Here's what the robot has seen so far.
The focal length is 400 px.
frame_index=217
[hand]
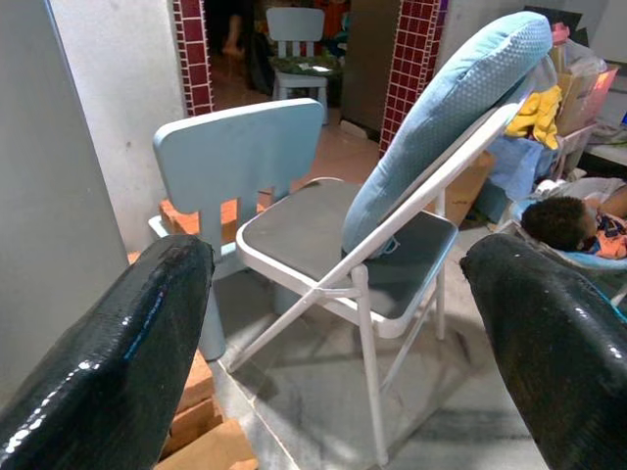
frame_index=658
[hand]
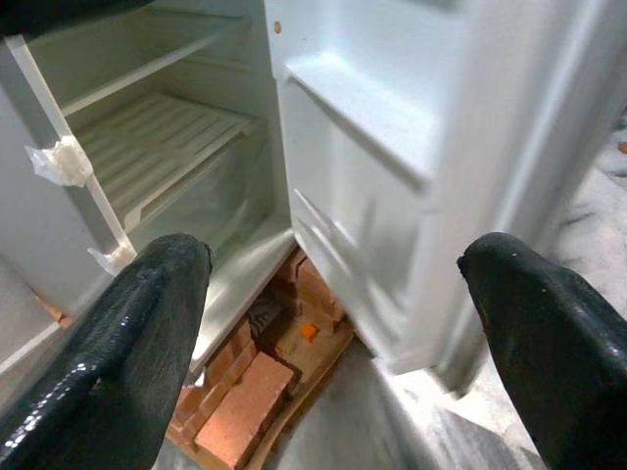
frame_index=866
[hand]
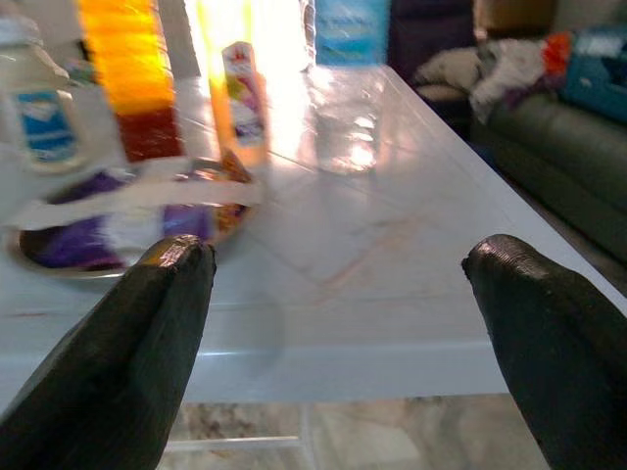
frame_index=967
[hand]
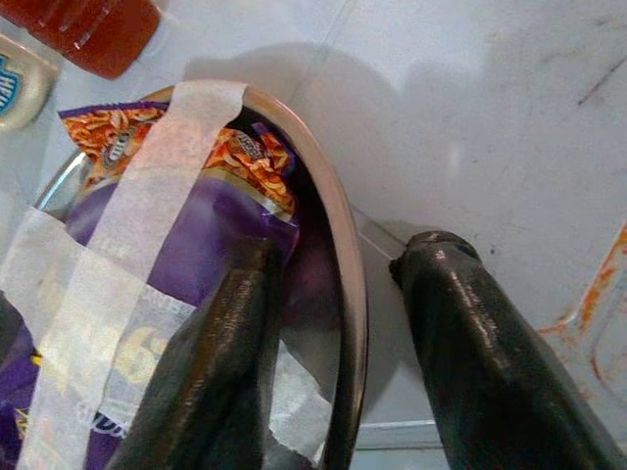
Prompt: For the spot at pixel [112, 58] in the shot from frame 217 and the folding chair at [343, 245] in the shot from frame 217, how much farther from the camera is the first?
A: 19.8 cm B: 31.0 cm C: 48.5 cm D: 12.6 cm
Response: D

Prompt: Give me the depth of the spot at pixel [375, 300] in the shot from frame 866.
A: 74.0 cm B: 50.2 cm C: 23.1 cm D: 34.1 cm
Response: C

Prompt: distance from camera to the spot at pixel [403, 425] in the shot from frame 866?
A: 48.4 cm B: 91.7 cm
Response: B

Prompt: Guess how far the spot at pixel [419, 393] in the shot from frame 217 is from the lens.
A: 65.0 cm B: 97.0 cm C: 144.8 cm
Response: B

